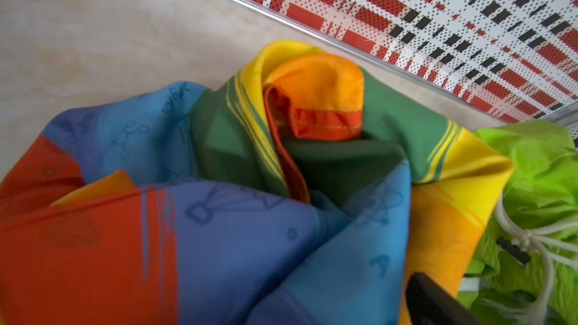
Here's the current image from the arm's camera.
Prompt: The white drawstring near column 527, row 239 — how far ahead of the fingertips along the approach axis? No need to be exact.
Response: 3 in

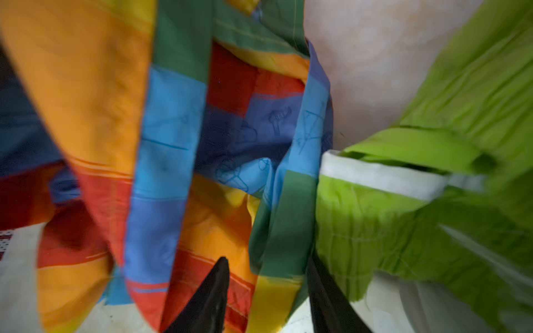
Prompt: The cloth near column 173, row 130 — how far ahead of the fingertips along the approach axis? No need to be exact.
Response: 1 in

